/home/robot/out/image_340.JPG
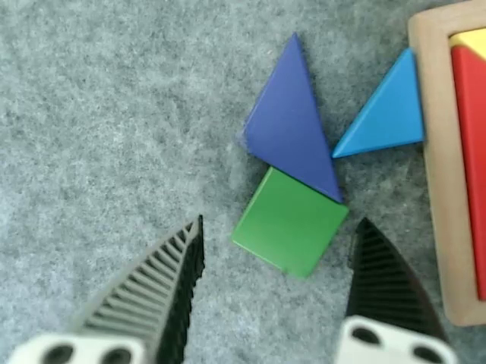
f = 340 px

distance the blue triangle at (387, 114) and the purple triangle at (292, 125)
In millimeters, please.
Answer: 35 millimeters.
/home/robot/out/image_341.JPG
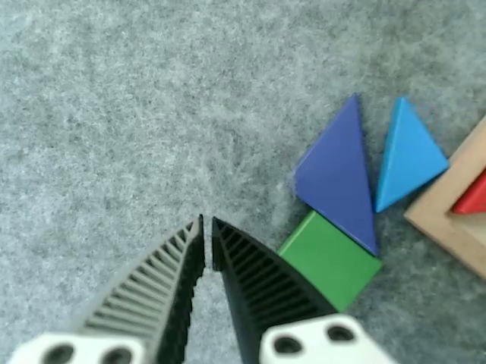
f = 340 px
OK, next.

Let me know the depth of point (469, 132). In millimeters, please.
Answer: 142 millimeters.
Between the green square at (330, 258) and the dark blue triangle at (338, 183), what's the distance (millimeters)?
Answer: 31 millimeters.
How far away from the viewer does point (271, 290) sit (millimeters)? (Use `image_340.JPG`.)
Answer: 150 millimeters.
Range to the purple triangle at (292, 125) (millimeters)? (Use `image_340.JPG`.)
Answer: 130 millimeters.
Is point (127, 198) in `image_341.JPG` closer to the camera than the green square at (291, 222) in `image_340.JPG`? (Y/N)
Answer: N.
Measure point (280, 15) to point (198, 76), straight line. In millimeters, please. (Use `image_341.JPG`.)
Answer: 44 millimeters.
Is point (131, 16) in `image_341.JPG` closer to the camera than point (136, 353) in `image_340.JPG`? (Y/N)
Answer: N.
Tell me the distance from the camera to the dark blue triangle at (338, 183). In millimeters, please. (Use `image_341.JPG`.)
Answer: 138 millimeters.
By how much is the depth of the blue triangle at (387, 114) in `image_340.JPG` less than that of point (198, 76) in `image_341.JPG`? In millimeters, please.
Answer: 25 millimeters.
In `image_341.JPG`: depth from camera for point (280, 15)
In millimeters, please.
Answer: 150 millimeters.
